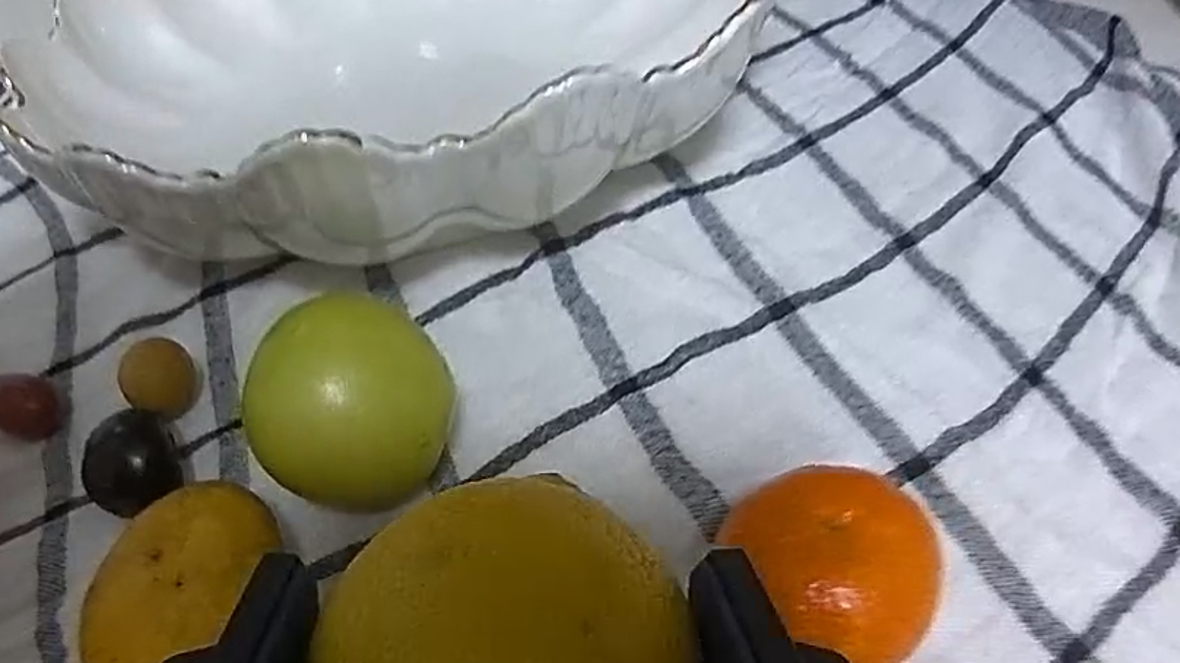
In a horizontally flipped copy of this photo, which side would the green apple be on compared with the orange seen at (840, 543), left or right?
Answer: right
For someone standing across from the camera and looking straight back at it, is the orange seen at (840, 543) to the right or left of the green apple?
Answer: left
